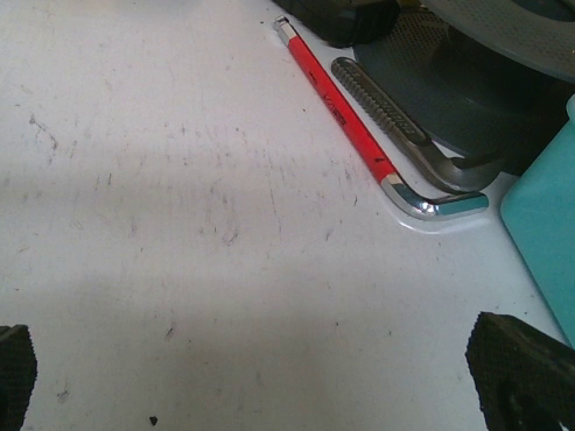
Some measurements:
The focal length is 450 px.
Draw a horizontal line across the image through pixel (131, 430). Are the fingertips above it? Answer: Yes
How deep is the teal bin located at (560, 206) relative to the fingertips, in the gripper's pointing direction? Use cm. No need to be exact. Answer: Approx. 11 cm
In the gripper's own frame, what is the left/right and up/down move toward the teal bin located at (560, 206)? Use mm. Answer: Right: 141 mm, then down: 26 mm
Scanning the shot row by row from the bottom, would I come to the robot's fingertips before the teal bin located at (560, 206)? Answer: Yes
